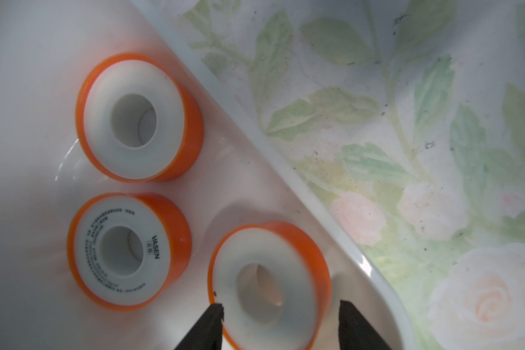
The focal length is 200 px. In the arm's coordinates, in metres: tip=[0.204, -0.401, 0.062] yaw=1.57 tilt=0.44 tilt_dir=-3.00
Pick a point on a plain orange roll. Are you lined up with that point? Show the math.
Plain orange roll: pixel (138, 113)
Where the gripper would land: (281, 289)
Offset right in the image ≈ -0.098 m
Offset up in the image ≈ 0.099 m
Image right, in the arm's axes = (cos(yaw), sin(yaw)) = (cos(1.57), sin(1.57)) = (0.001, 1.000)
Image up, in the arm's axes = (-sin(yaw), cos(yaw)) = (-1.000, 0.001)
Move = offset right × image right + offset up × image up = -0.098 × (0.001, 1.000) + 0.099 × (-1.000, 0.001) = (-0.099, -0.098) m
Target = tip + move = (0.204, -0.401) + (-0.099, -0.098) = (0.105, -0.499) m
Distance to move = √((-0.099)² + (-0.098)²) = 0.139 m
Lined up (within 0.02 m)? 0.139 ≥ 0.02, so no
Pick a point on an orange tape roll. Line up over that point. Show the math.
Orange tape roll: pixel (150, 251)
Where the gripper would land: (281, 289)
Offset right in the image ≈ -0.080 m
Offset up in the image ≈ 0.016 m
Image right, in the arm's axes = (cos(yaw), sin(yaw)) = (cos(1.57), sin(1.57)) = (0.001, 1.000)
Image up, in the arm's axes = (-sin(yaw), cos(yaw)) = (-1.000, 0.001)
Move = offset right × image right + offset up × image up = -0.080 × (0.001, 1.000) + 0.016 × (-1.000, 0.001) = (-0.016, -0.080) m
Target = tip + move = (0.204, -0.401) + (-0.016, -0.080) = (0.188, -0.481) m
Distance to move = √((-0.016)² + (-0.080)²) = 0.082 m
Lined up before moving (within 0.02 m)? 0.082 ≥ 0.02, so no
